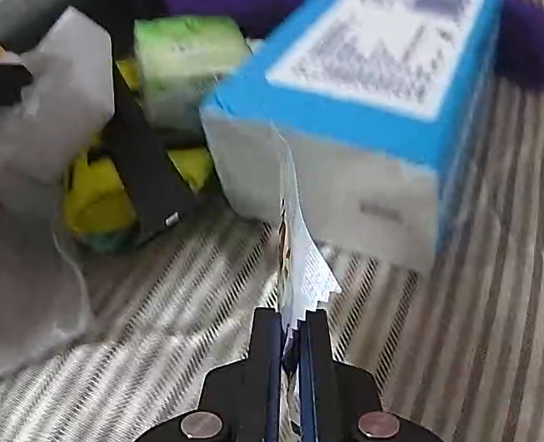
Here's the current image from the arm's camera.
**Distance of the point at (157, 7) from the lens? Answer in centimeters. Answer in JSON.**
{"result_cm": 33.4}

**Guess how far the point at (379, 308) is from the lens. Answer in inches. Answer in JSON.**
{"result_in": 7.3}

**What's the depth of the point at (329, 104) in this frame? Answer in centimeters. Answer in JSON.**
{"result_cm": 17.0}

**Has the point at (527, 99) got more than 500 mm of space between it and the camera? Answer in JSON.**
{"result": false}

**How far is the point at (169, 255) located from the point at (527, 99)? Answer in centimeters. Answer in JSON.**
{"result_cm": 20.8}

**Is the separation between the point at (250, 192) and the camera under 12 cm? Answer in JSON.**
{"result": false}

